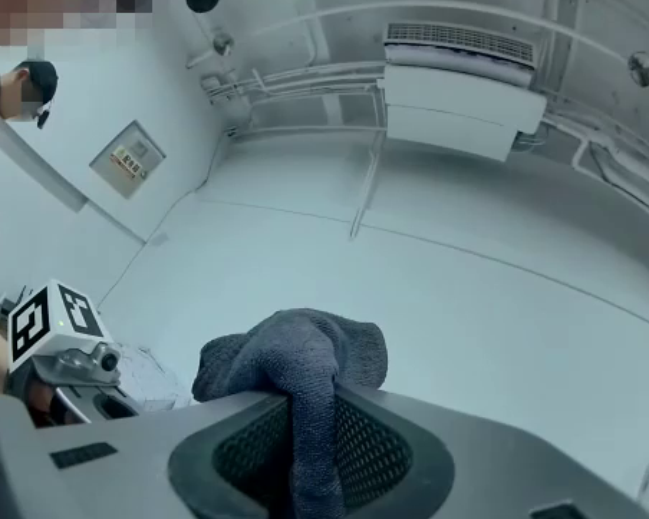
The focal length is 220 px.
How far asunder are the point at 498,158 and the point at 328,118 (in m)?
1.469

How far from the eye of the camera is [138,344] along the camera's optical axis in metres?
1.233

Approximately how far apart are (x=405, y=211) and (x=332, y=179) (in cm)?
62.8

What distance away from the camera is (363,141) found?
1862mm

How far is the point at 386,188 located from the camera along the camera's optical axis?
152.7cm

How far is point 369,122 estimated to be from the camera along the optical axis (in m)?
1.875

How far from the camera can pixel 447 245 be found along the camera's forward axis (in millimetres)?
1197

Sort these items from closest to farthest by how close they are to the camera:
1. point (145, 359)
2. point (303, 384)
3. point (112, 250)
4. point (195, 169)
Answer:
point (303, 384)
point (145, 359)
point (112, 250)
point (195, 169)

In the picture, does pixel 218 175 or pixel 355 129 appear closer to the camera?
pixel 355 129

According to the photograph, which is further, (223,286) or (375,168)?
(375,168)

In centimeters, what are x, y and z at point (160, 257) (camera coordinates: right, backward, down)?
(-149.0, -167.5, -4.3)

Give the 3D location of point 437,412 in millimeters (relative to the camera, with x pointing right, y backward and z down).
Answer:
(44, -67, 57)

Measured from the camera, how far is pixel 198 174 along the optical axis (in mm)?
2053

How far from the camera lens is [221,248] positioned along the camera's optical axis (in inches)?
60.98

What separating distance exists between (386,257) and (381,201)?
0.453 metres

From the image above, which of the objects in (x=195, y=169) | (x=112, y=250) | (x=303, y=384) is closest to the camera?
(x=303, y=384)

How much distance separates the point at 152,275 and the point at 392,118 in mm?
2277

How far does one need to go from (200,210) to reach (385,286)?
1.798 metres

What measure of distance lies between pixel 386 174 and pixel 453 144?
524 millimetres

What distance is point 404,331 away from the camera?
3.292 feet

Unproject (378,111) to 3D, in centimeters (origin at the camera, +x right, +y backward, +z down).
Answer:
(46.0, -164.1, -125.4)

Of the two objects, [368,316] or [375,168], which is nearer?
[368,316]

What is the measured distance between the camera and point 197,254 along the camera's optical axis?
1579 millimetres
